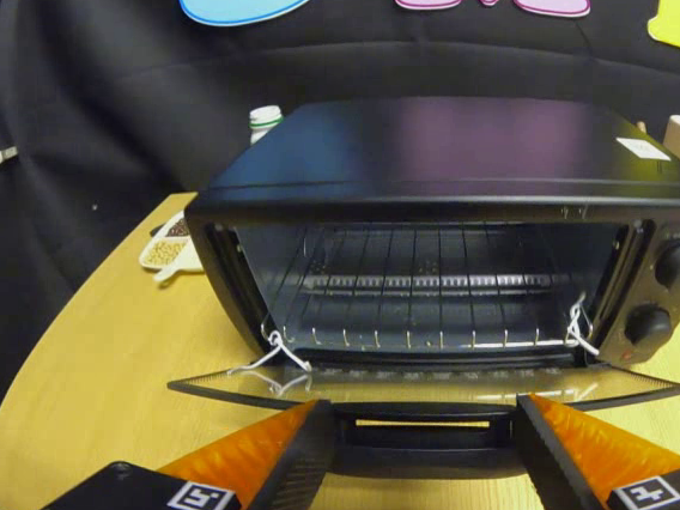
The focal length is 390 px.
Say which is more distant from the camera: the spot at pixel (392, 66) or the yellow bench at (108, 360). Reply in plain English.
Of the two, the spot at pixel (392, 66) and the yellow bench at (108, 360), the farther is the spot at pixel (392, 66).

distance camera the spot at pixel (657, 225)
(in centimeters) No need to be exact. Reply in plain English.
In this image, the depth of the spot at pixel (657, 225) is roughly 17 centimeters.

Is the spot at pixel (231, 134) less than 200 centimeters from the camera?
Yes

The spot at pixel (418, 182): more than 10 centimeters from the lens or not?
Yes

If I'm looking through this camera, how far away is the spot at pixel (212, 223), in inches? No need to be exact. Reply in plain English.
From where the picture was taken, the spot at pixel (212, 223) is about 9 inches away.

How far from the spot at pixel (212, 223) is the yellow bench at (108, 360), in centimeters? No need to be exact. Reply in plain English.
Measured point to point, the yellow bench at (108, 360) and the spot at pixel (212, 223) are 30 centimeters apart.

